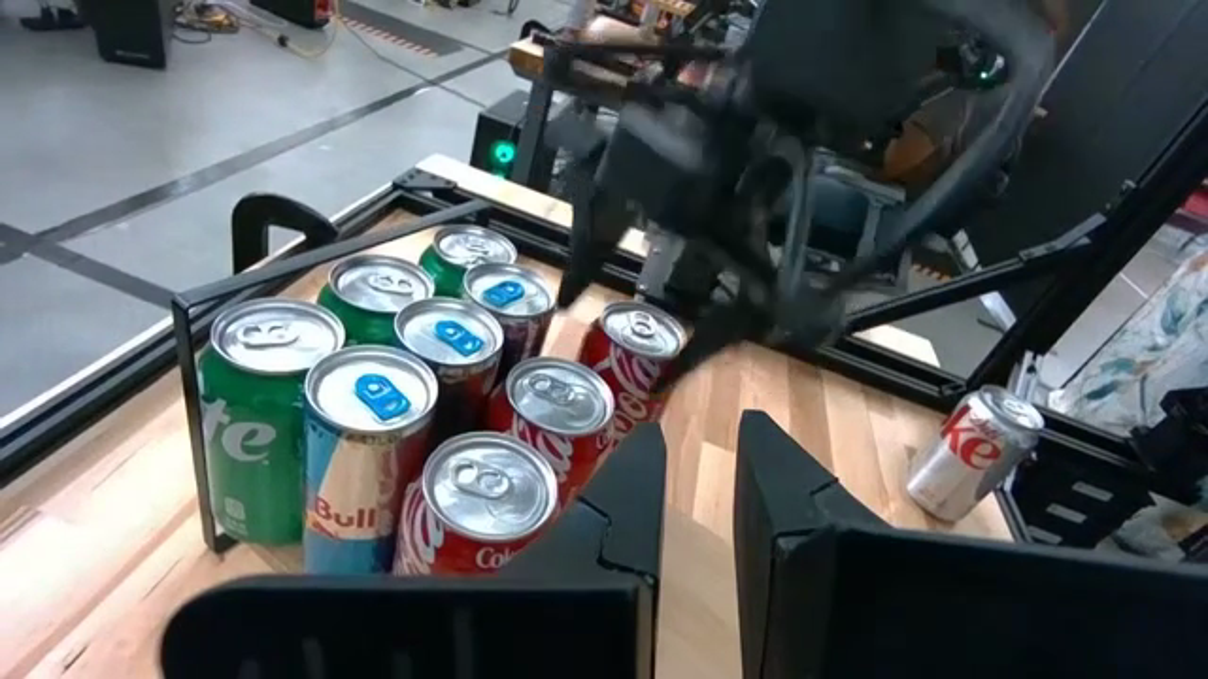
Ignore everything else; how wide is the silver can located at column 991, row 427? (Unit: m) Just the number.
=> 0.067
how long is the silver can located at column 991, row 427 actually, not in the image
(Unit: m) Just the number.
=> 0.127
